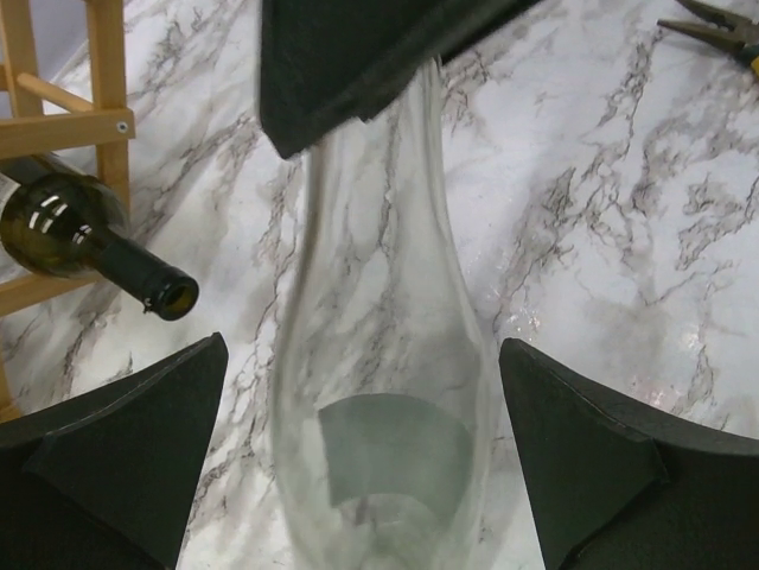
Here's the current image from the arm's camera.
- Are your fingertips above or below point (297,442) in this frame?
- Above
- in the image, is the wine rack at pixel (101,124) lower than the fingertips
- No
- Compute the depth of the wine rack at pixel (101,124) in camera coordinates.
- Approximately 30.6 cm
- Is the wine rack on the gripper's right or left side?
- Left
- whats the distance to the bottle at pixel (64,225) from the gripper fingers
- Approximately 23.8 cm
